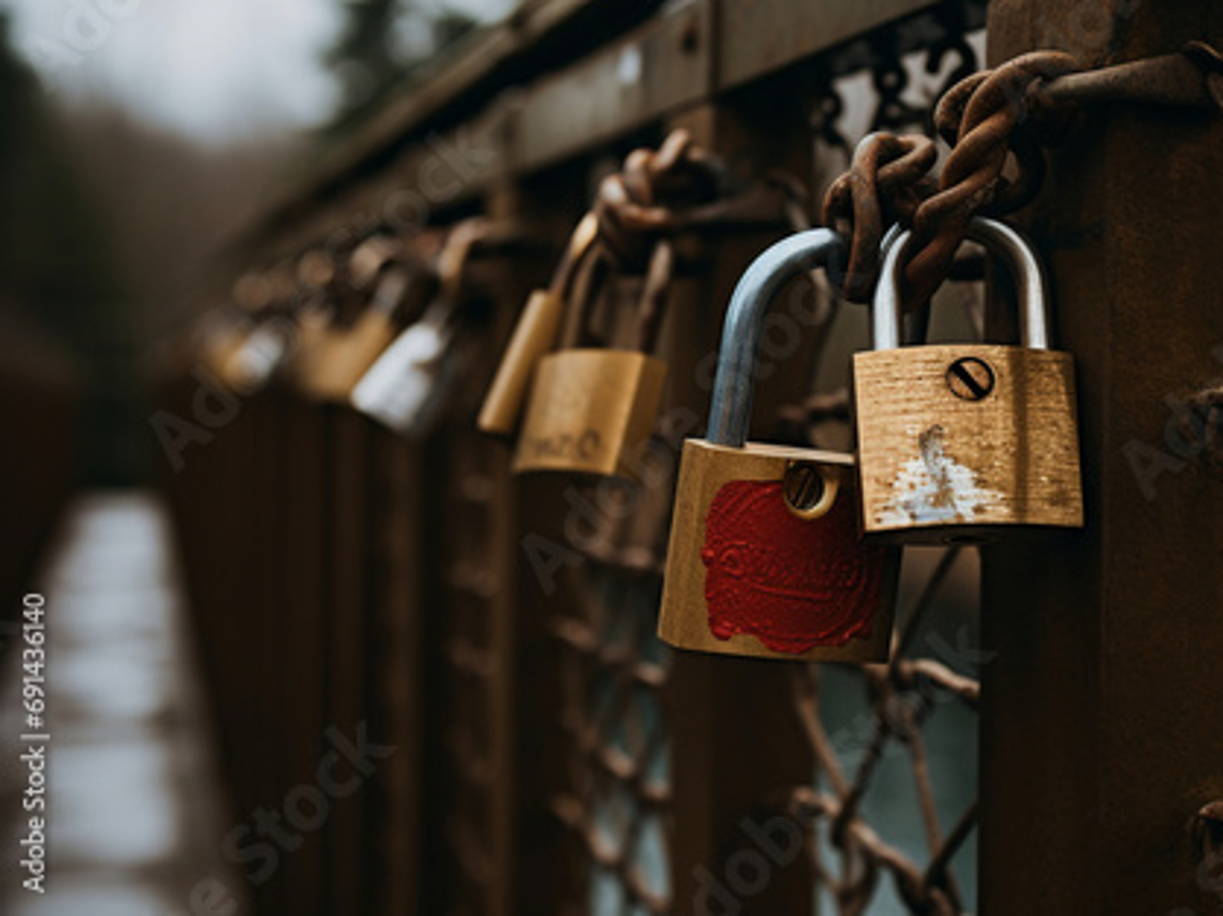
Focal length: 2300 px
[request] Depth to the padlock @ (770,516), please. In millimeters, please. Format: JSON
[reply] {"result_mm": 401}
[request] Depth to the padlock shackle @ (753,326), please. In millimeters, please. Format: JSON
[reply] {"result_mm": 410}
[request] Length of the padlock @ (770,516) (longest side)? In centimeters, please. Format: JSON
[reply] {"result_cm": 6.9}
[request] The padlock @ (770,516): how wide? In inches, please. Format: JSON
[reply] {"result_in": 1.3}
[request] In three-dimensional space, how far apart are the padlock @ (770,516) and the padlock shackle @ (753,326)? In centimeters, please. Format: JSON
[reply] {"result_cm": 3.5}
